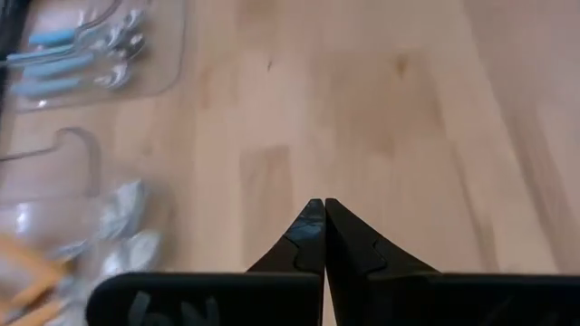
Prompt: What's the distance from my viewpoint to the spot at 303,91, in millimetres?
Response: 288 mm

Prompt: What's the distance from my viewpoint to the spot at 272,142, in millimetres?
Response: 276 mm

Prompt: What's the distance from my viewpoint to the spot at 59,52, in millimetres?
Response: 353 mm

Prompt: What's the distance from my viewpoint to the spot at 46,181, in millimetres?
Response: 303 mm

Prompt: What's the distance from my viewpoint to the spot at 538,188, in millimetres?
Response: 225 mm

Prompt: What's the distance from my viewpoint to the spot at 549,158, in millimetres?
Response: 231 mm

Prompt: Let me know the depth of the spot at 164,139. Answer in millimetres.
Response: 297 mm

